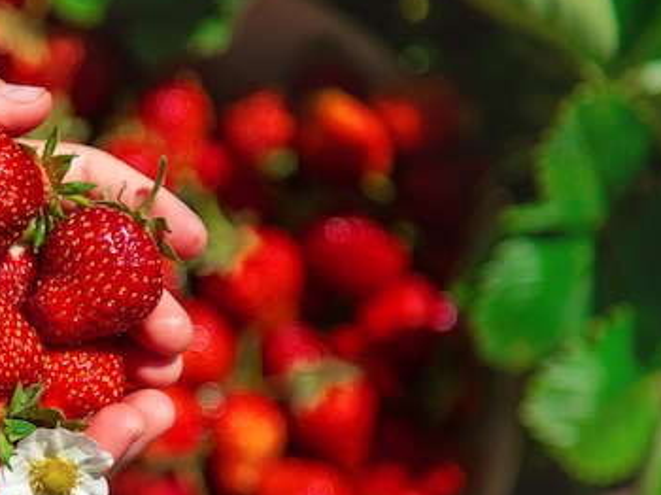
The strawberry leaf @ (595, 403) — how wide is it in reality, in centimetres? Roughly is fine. Roughly 5 centimetres.
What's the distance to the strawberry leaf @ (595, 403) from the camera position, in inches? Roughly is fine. Looks like 20 inches.
